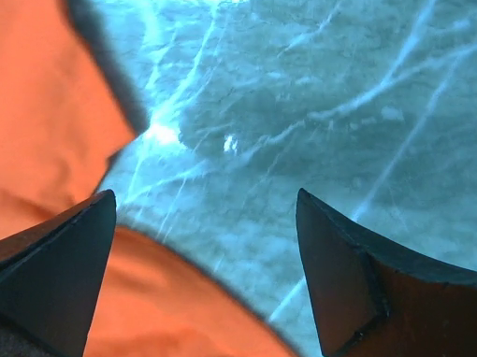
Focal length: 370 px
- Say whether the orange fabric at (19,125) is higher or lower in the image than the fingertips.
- higher
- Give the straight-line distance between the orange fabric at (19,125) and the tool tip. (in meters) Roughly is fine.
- roughly 0.12 meters
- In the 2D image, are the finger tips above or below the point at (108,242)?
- above
